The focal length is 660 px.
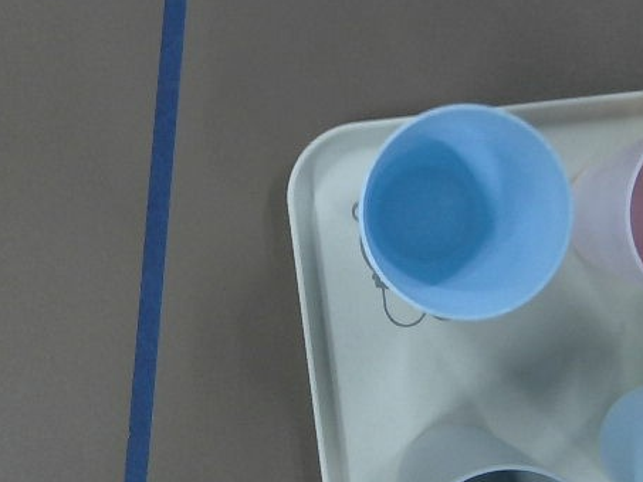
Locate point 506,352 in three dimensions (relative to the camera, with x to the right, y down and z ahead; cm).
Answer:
(8.8, 5.3, 31.3)

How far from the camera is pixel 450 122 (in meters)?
0.24

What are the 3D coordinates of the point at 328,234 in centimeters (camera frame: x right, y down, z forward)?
(0.3, -0.3, 30.9)

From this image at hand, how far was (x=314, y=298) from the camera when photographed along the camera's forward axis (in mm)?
305

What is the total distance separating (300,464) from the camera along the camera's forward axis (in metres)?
0.31

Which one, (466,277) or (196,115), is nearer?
(466,277)

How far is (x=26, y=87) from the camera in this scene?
0.995 ft

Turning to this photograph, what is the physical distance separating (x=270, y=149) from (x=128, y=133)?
64 millimetres

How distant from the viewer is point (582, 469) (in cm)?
31.5

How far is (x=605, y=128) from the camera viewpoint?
31.1 cm

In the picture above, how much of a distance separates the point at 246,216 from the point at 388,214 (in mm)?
66

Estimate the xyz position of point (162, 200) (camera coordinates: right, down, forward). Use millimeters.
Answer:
(-72, -19, 307)

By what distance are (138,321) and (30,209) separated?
0.228 feet

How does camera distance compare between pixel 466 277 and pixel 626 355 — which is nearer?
pixel 466 277

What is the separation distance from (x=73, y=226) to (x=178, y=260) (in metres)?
0.05

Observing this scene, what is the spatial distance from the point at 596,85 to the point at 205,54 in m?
0.19

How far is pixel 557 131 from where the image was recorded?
0.31 meters

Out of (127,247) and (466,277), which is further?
(127,247)

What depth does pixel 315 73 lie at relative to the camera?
30.8 centimetres

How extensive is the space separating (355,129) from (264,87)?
1.87 inches

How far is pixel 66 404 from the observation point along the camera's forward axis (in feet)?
1.01
